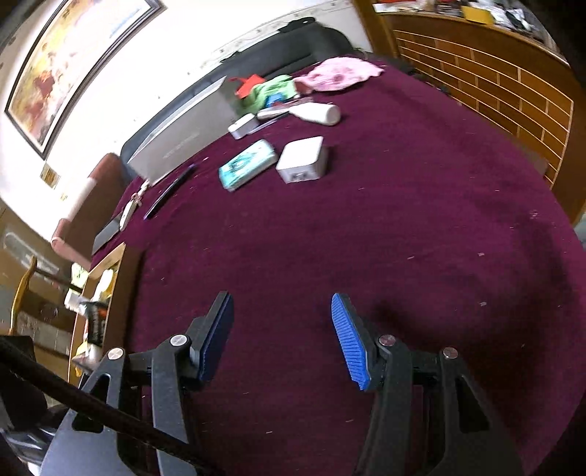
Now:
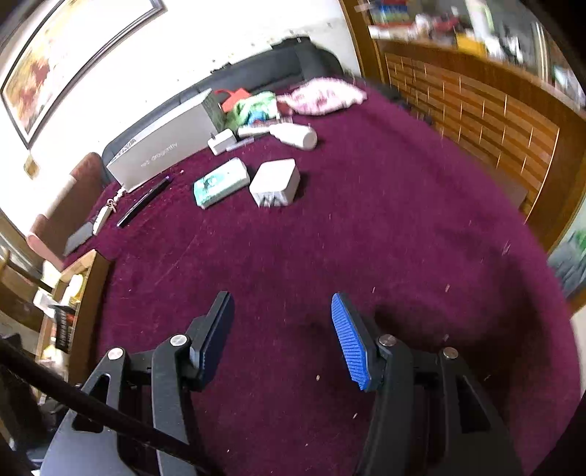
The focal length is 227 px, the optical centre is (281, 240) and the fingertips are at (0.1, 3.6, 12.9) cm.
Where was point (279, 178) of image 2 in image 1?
[307, 154]
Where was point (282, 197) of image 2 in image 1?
[312, 173]
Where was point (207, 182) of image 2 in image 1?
[234, 166]
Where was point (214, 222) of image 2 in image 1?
[244, 203]
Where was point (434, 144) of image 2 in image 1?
[454, 113]
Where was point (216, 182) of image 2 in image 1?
[243, 165]
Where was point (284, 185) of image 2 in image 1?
[314, 160]
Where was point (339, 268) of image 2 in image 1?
[375, 238]
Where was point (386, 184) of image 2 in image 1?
[412, 154]
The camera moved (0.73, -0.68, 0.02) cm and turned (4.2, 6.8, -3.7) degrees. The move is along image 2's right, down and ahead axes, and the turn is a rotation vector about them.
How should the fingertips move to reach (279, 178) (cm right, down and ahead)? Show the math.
In image 1: (307, 154)
Lens distortion: small
Without the rotation = (307, 154) rotated by (-4.2, -6.8, 3.7) degrees = (284, 174)
Disparity in x = 284 - 279 = 5 px, too small to triangulate
Estimated depth ≈ 23.5 cm
Right of the camera ≈ -0.3 cm
Down from the camera ≈ -6.6 cm
From the fingertips = (right, down, depth) - fingertips = (-0.3, -6.6, 23.5) - (0.1, 3.6, 12.9) = (-0.4, -10.2, 10.6) cm
Between the fingers? no
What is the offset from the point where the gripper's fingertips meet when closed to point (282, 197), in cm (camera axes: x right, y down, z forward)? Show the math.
In image 1: (312, 173)
Lens distortion: small
Without the rotation = (312, 173) rotated by (-4.2, -6.8, 3.7) degrees = (288, 193)
Disparity in x = 288 - 282 = 6 px, too small to triangulate
Estimated depth ≈ 23.1 cm
Right of the camera = (x - centre x) · depth / focal length = (282 - 281) · 23.1 / 227 = 0.1 cm
Down from the camera = (y - centre y) · depth / focal length = (197 - 240) · 23.1 / 227 = -4.4 cm
From the fingertips = (right, down, depth) - fingertips = (0.1, -4.4, 23.1) - (0.1, 3.6, 12.9) = (0.0, -8.0, 10.2) cm
Between the fingers? no
